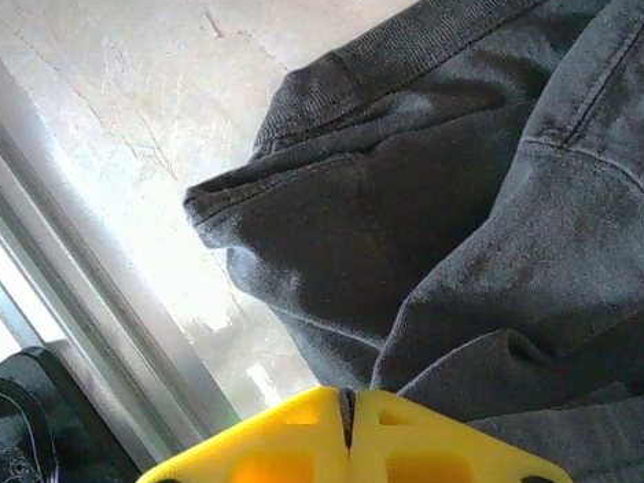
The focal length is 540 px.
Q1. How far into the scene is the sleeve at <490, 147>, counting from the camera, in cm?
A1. 19.5 cm

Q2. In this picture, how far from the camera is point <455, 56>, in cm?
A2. 20.1 cm

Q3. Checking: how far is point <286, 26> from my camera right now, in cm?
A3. 20.6 cm

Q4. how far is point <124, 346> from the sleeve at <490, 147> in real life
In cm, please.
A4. 16.6 cm

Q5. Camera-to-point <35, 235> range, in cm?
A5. 22.4 cm

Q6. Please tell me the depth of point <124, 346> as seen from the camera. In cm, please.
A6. 22.6 cm

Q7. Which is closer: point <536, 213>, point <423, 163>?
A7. point <536, 213>

